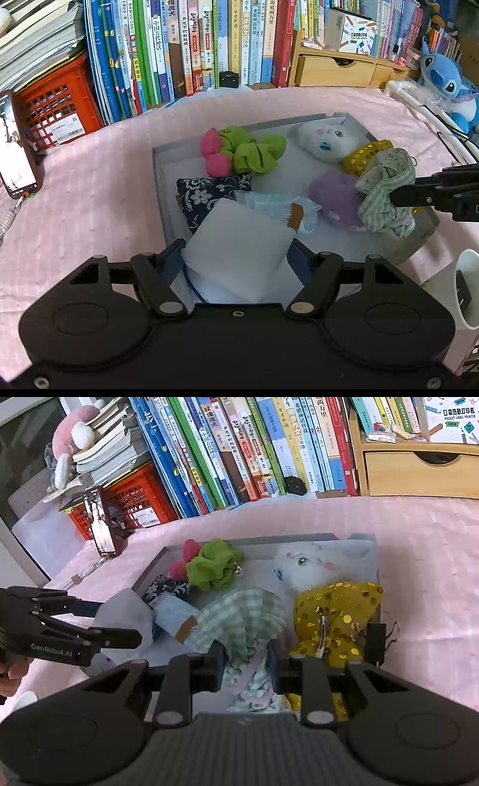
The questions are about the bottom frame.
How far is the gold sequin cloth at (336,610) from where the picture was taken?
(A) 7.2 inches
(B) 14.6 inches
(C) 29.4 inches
A
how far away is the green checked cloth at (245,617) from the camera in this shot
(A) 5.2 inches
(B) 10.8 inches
A
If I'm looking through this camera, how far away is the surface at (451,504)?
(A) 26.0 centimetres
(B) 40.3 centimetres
A
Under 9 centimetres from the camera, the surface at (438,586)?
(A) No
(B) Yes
A
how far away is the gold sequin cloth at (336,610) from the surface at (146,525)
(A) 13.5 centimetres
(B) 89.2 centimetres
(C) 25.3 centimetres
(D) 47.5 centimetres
D
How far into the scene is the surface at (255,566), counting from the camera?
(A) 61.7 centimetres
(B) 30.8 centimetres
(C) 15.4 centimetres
B
